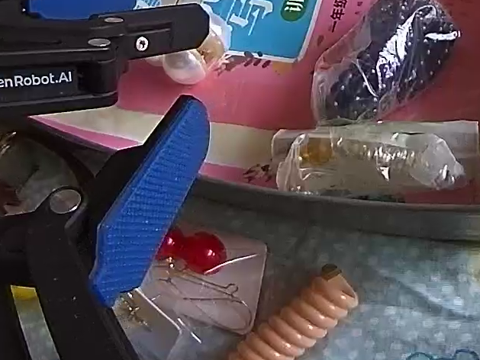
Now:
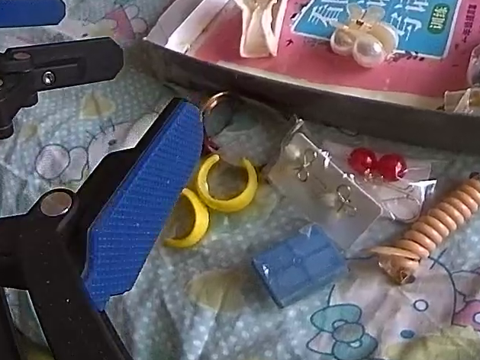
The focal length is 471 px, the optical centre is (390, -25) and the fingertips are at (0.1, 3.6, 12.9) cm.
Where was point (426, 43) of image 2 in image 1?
[276, 36]
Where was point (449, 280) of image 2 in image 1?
out of view
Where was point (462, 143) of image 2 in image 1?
[306, 217]
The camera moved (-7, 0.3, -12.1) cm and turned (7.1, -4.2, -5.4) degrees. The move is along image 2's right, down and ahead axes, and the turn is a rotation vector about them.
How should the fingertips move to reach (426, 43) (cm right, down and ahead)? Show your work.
Match in image 1: (276, 36)
Lens distortion: small
With the camera's turn undone = (276, 36) rotated by (-7.1, 4.2, 5.4) degrees = (302, 86)
Shift in x = 302 − 426 = -124 px
Pixels from centre = 302 − 390 = -88 px
Depth = (focal length × move right − pixels from centre × move ahead) / shift = (471 × (-7) − (-88) × (-12.1)) / (-124) = (-3297 − 1064.8) / (-124) = -4361.8 / (-124) = 35.2 cm
Right of the camera = (x − centre x) × depth / focal length = (426 − 390) × 35.2 / 471 = 2.7 cm
Down from the camera = (y − centre y) × depth / focal length = (43 − (-25)) × 35.2 / 471 = 5.1 cm
From the fingertips = (right, down, depth) − fingertips = (2.7, 5.1, 35.2) − (0.1, 3.6, 12.9) = (2.6, 1.5, 22.3) cm
If I closed now, would that point be between the fingertips? no
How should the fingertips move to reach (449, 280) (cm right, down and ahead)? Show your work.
Match in image 1: out of view, so can't triangulate
Depth ≈ 20.5 cm
Right of the camera ≈ 3.1 cm
Down from the camera ≈ 15.8 cm
From the fingertips = (right, down, depth) − fingertips = (3.1, 15.8, 20.5) − (0.1, 3.6, 12.9) = (3.0, 12.2, 7.6) cm
If I closed now, would that point be between the fingertips? no
